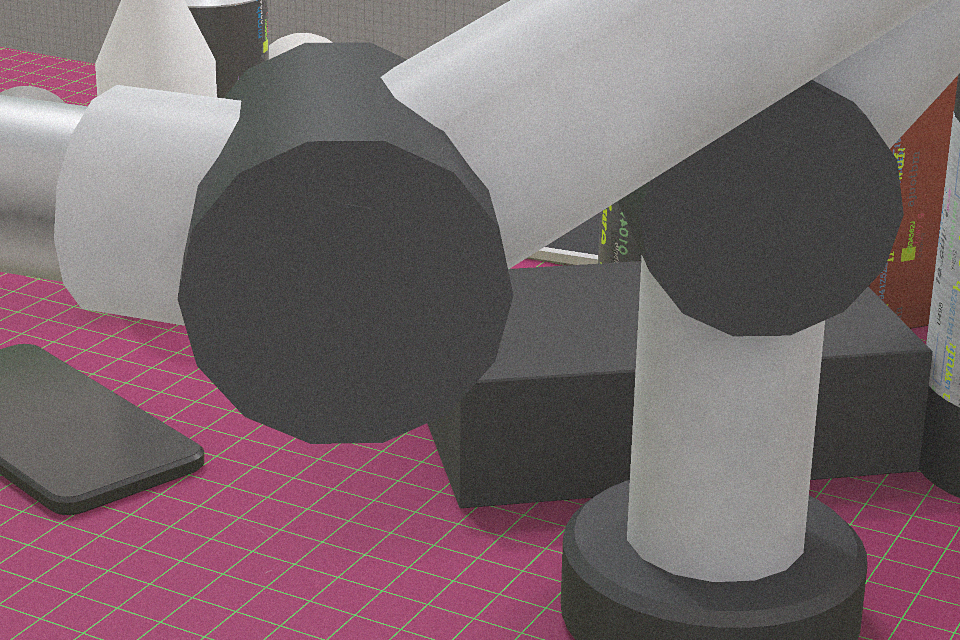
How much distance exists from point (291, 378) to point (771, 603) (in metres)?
0.238

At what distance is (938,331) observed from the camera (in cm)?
79.9

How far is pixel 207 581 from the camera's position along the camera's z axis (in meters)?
0.735

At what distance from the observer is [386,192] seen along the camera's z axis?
1.560 ft

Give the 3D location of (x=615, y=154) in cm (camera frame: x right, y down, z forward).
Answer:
(3.7, -4.5, 52.5)

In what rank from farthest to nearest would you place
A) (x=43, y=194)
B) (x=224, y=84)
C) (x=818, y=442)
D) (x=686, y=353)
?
(x=224, y=84), (x=818, y=442), (x=686, y=353), (x=43, y=194)

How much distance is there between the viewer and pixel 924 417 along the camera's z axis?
81.6 centimetres

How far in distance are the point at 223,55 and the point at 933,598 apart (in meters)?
0.574

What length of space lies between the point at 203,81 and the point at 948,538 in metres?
0.412

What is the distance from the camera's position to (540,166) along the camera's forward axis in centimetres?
51.4

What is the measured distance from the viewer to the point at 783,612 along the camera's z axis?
25.90 inches

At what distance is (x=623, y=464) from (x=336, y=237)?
0.341 metres

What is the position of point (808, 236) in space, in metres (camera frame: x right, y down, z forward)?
(0.103, -0.026, 0.609)

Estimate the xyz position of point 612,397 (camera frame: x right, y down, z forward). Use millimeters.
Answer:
(54, 31, 783)

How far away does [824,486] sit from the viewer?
0.813 m

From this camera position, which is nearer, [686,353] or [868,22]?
[868,22]

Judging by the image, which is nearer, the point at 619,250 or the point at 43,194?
the point at 43,194

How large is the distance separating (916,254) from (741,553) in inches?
12.90

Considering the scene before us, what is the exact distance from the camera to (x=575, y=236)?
3.469 feet

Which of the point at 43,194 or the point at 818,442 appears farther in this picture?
the point at 818,442

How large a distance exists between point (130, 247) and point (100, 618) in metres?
0.241

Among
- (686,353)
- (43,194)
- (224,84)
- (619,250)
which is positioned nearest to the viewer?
(43,194)

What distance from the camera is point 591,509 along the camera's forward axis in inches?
28.32
